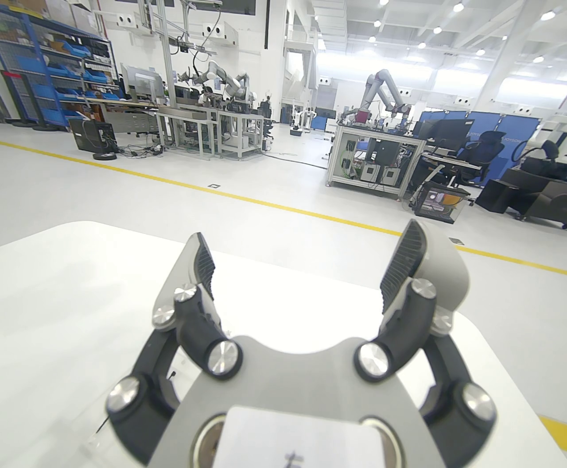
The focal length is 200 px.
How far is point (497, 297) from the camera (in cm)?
149.5
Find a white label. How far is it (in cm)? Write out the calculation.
Location: (257, 438)
Opposite edges: (221, 437), (380, 437)
Size in pixels = 380 − 221 = 159 px
True size ≈ 3.5 cm
Depth = focal length × true size ÷ size in pixels = 200 × 3.5 ÷ 159 = 4.4 cm
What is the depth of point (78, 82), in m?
3.373
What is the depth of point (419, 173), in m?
3.009
